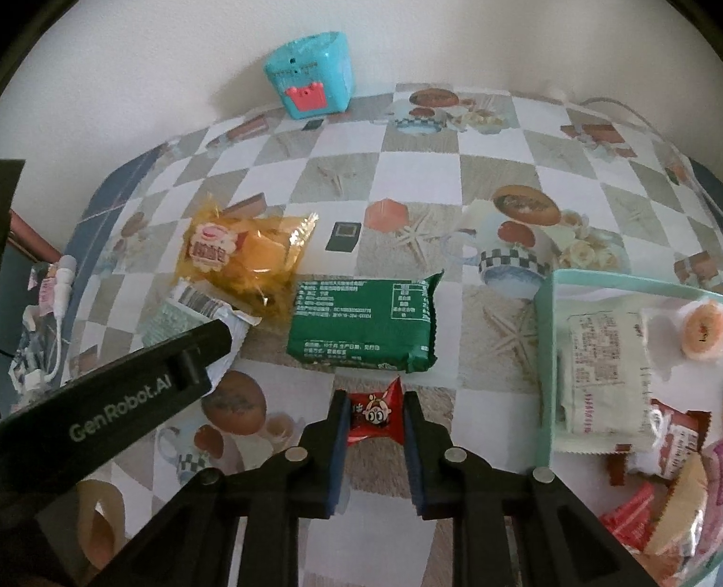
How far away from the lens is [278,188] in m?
0.235

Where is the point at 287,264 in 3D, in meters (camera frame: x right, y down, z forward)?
(-0.043, -0.017, 0.166)

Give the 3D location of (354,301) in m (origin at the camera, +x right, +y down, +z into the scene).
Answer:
(-0.003, 0.004, 0.145)

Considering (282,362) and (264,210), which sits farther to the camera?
(264,210)

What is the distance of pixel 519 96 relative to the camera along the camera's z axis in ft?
0.794

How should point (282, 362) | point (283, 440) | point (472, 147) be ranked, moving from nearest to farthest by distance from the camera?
point (283, 440) < point (282, 362) < point (472, 147)

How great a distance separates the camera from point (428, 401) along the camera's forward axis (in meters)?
0.140

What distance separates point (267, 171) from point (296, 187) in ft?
0.168

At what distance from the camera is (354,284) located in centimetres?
14.9

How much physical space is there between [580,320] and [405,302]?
96 millimetres

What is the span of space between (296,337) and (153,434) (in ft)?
0.491

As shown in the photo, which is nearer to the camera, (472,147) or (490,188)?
(490,188)

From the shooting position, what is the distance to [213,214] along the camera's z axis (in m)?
0.188

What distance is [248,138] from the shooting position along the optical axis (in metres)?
0.298

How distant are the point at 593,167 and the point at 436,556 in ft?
1.063

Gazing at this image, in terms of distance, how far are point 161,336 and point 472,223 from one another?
207 millimetres

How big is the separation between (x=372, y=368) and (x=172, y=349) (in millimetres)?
102

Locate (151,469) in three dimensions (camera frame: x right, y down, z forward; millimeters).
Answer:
(-161, 126, 147)

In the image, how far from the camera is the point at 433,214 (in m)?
0.190

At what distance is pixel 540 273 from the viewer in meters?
0.157

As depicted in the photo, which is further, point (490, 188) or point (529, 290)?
point (490, 188)

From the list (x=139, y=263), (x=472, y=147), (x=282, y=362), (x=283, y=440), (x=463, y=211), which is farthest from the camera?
(x=139, y=263)

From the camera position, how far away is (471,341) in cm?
14.8
